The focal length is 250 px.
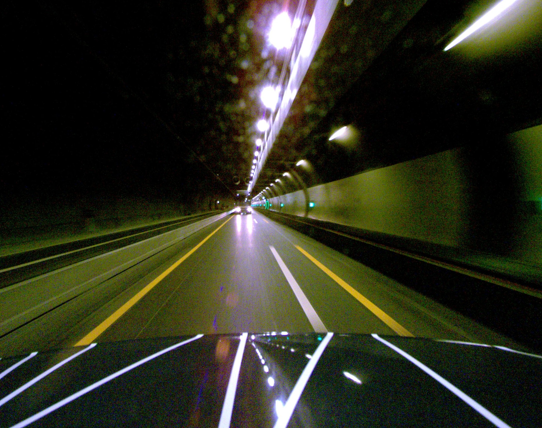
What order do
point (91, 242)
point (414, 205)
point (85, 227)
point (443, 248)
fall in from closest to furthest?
point (443, 248) → point (414, 205) → point (91, 242) → point (85, 227)

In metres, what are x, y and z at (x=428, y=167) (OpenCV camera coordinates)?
(5.31, -1.60, 9.15)

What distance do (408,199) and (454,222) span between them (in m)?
2.39

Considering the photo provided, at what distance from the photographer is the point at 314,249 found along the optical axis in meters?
9.16

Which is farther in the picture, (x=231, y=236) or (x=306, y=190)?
(x=306, y=190)

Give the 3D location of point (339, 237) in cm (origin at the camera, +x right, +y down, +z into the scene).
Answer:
(315, 106, 1227)

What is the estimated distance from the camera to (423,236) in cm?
970

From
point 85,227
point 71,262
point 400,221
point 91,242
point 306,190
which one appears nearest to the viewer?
point 71,262

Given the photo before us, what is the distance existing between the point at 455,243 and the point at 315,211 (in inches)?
629

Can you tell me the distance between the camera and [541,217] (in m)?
6.16

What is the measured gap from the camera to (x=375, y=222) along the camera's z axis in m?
13.0

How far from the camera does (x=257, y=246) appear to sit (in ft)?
33.2

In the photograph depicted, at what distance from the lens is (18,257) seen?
842cm

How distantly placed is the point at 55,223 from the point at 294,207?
86.9 ft

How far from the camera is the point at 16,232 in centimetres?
1017

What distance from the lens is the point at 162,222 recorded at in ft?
82.1

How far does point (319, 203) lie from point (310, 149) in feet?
23.7

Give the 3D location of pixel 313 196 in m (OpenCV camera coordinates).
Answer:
(3.96, -1.68, 24.77)

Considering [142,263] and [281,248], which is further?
[281,248]

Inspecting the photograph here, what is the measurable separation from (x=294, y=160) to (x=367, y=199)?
8.44m

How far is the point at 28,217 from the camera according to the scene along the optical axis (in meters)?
10.9

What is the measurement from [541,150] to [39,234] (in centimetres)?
1808
